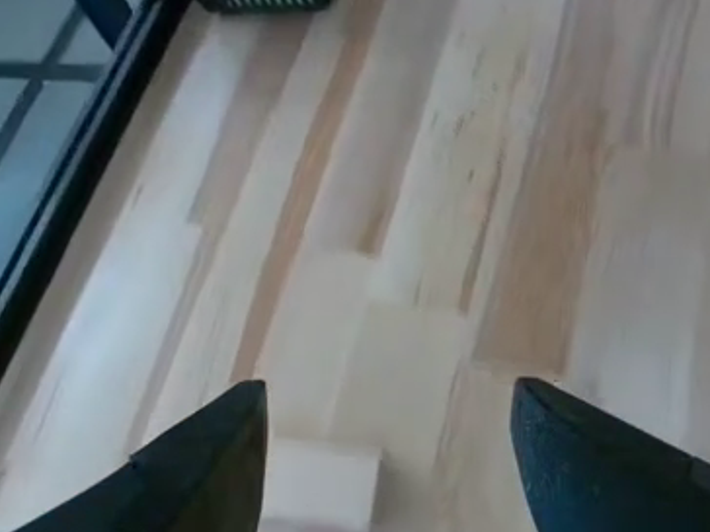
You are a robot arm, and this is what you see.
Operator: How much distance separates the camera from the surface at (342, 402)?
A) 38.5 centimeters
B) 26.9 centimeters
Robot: B
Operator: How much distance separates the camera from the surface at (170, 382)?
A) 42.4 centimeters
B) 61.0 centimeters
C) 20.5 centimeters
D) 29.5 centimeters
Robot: D
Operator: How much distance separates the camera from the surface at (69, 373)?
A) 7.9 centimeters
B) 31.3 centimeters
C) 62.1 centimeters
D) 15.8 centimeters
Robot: B
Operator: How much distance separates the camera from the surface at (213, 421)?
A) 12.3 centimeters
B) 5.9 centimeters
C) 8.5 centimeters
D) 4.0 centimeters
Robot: C
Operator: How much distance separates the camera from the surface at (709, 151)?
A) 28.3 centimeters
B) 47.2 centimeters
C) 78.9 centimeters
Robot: A
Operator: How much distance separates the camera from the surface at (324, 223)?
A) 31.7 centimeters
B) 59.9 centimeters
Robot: A
